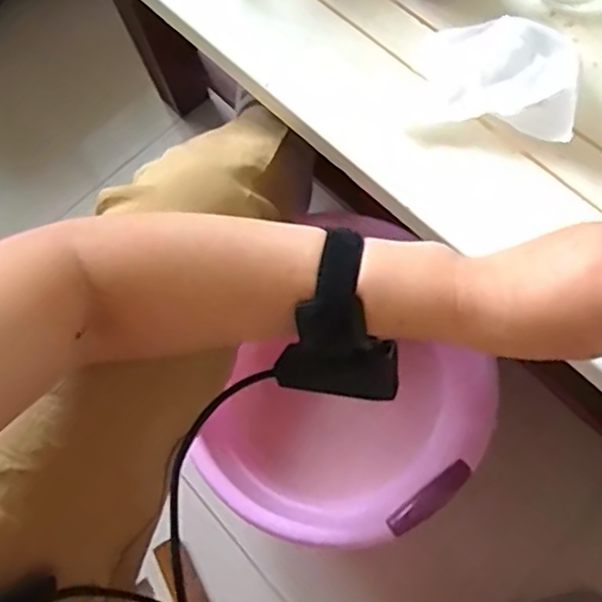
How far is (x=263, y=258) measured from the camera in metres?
0.349

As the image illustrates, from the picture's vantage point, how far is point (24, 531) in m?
0.442

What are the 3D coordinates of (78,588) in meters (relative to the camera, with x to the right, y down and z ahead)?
(-0.146, 0.184, 0.475)

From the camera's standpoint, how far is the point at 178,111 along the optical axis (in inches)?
40.33

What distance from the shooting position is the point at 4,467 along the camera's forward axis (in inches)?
16.32

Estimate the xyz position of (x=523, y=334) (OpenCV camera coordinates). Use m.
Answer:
(0.113, 0.014, 0.337)

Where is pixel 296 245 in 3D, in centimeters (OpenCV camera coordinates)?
(-0.2, -3.2, 35.5)

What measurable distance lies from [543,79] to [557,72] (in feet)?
0.033

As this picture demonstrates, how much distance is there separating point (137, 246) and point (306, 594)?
2.569 feet

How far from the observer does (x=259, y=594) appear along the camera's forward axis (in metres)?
0.980

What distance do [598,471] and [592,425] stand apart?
5.4cm

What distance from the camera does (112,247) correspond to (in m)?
0.330

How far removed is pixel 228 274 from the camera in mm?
346

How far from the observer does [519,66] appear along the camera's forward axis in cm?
44.3

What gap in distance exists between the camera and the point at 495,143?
464 millimetres

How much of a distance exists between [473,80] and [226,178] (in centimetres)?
19.2
